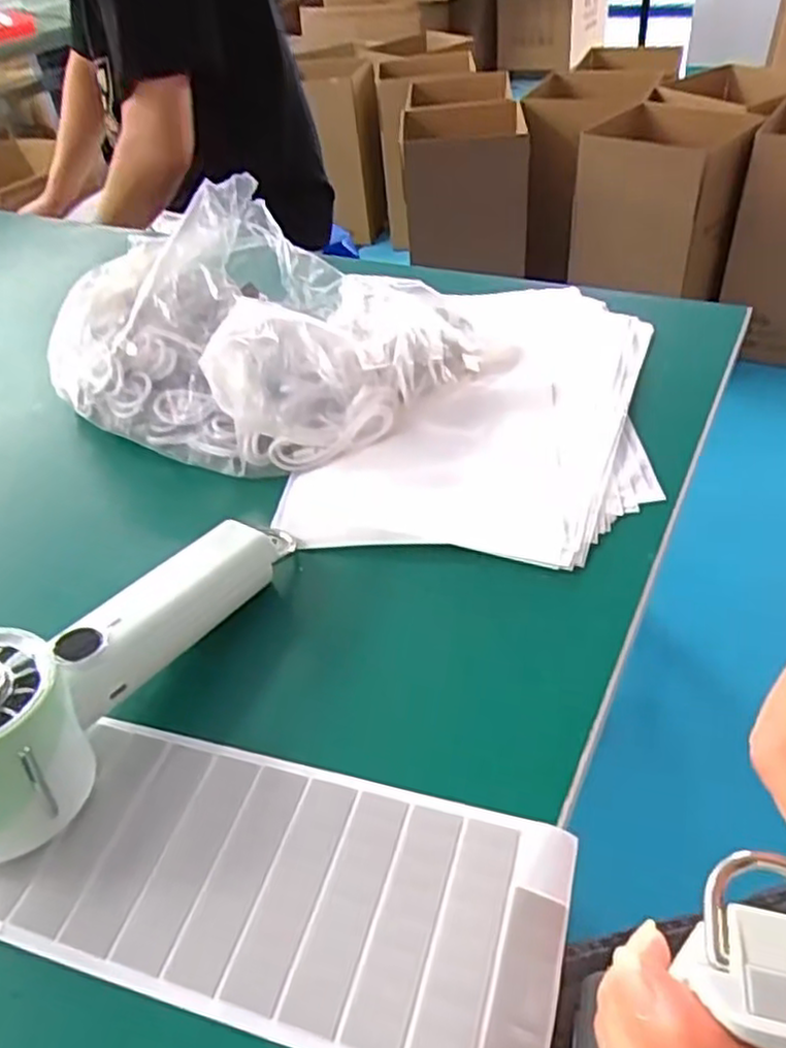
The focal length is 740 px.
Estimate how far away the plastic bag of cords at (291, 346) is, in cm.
47.5
